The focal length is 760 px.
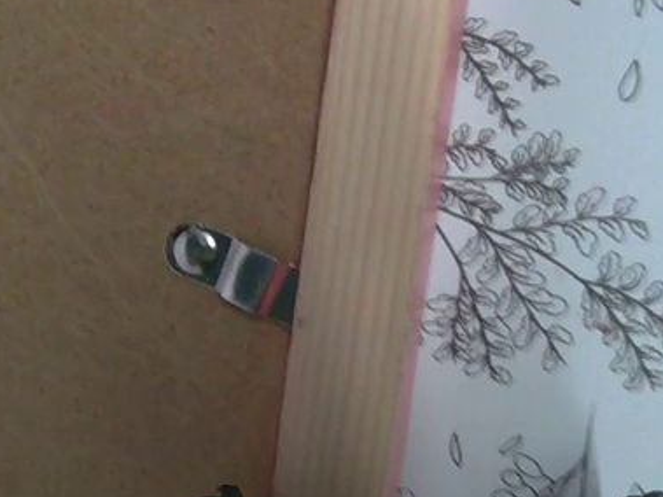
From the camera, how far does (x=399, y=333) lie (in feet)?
0.362

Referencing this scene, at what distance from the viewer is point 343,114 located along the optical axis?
4.37 inches

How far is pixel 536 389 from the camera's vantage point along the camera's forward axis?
10.7cm

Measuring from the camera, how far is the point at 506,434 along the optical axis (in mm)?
108

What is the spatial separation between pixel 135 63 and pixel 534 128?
5.9cm

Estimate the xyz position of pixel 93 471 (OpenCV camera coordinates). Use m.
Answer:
(-0.036, 0.034, 0.121)

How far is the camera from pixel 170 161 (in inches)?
4.55

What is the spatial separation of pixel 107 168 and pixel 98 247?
0.039ft

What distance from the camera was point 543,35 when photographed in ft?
0.343

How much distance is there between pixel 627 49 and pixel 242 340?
0.228 feet

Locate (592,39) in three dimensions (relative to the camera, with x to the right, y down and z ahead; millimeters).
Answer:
(37, -29, 103)

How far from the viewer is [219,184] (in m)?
0.115

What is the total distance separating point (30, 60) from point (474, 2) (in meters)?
0.067

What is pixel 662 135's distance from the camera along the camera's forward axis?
3.99 inches

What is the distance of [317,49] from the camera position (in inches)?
4.38

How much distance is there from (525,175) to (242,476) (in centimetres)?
6.2

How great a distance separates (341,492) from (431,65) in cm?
6.4

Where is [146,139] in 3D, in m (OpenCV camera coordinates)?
(-0.027, -0.016, 0.116)
